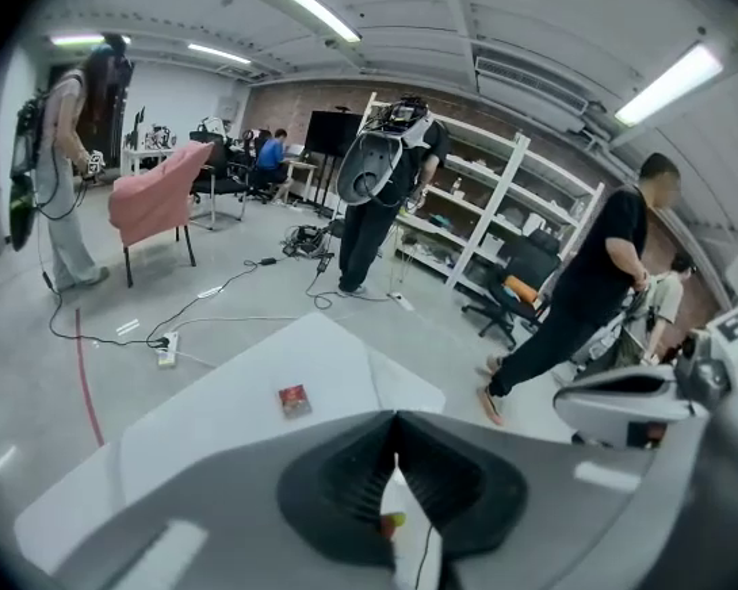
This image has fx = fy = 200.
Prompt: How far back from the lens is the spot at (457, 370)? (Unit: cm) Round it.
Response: Maybe 124 cm.

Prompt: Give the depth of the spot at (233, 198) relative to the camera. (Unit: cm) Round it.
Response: 287 cm or so.

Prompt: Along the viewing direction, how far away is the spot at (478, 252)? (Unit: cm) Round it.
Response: Roughly 218 cm from the viewpoint.

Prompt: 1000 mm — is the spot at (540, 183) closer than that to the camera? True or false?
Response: false

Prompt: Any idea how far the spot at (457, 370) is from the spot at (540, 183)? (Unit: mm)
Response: They're about 2664 mm apart.

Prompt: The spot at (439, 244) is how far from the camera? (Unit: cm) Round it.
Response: Looks like 287 cm.

